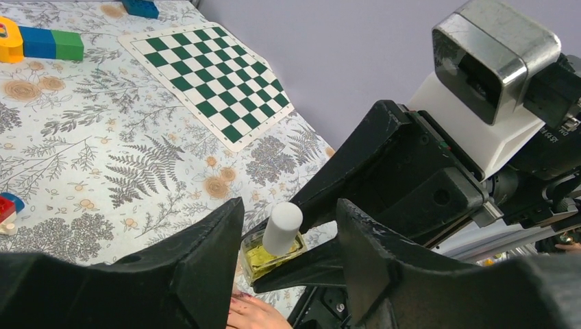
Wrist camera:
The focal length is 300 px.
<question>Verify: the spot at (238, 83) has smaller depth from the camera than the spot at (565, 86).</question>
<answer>no</answer>
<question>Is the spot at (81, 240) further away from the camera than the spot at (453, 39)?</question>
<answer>yes</answer>
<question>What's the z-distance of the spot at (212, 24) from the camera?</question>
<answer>0.807 meters</answer>
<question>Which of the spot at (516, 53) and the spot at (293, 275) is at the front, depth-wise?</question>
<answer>the spot at (516, 53)</answer>
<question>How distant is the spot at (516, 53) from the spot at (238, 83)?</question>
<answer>0.677 meters</answer>
